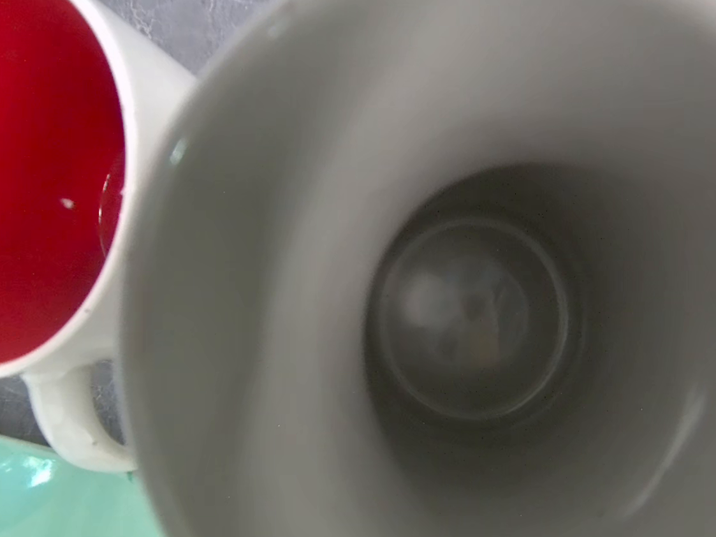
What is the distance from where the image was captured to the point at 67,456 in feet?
0.389

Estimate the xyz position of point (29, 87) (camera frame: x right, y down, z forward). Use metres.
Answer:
(-0.088, -0.045, 0.136)

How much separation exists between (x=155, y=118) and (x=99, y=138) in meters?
0.075

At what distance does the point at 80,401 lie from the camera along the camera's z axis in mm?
113

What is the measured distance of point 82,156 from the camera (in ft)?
0.524

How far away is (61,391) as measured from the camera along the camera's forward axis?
11.0cm

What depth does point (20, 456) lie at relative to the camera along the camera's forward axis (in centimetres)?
19.7

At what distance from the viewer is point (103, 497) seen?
0.608 ft

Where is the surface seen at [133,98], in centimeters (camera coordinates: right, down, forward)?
(-4.3, -3.1, 9.5)

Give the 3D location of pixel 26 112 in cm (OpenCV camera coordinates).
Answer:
(-9.3, -4.0, 14.1)

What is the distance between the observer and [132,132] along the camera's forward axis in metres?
0.094

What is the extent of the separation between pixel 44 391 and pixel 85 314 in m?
0.030

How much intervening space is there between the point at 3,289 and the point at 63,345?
0.052 meters

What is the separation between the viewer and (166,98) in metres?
0.105

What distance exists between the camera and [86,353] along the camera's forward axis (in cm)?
10.4
